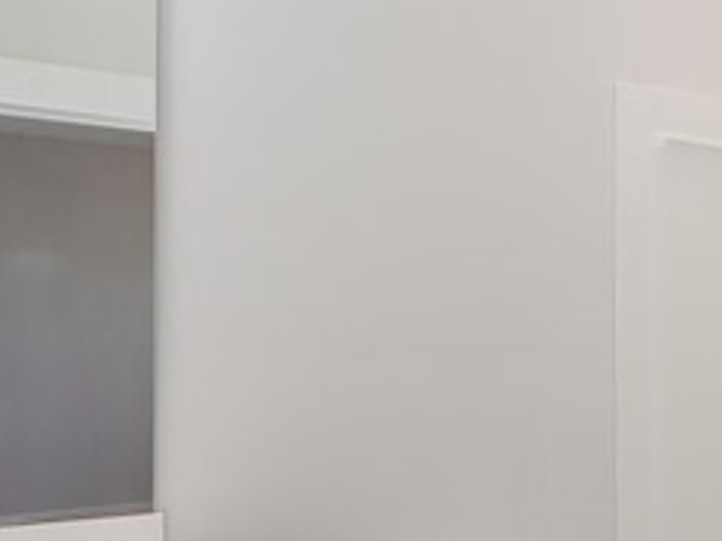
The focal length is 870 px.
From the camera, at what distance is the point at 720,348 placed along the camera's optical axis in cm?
196

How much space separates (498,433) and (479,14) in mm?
862

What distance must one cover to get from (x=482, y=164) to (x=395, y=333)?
40cm

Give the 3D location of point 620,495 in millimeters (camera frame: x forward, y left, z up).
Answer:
(1840, -583, -505)

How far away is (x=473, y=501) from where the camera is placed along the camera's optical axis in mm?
1730

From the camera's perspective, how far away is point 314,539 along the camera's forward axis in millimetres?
1607

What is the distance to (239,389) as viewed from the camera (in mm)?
1597

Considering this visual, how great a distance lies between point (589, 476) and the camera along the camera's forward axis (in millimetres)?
1823

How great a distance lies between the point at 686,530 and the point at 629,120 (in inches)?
37.4

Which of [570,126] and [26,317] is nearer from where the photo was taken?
[26,317]

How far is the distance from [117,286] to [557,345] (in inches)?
34.2

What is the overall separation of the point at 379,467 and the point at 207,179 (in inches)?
23.9

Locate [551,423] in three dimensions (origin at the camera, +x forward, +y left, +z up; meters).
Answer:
(1.81, -0.41, -0.33)

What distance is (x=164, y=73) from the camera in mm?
1625

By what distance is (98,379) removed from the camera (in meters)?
1.53

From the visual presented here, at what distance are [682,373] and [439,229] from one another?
26.8 inches

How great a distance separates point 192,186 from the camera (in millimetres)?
1606

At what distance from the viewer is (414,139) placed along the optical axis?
5.78ft

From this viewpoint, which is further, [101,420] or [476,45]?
[476,45]

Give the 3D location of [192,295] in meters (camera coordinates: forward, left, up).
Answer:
(1.59, 0.27, -0.05)

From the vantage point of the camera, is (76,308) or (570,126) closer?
(76,308)
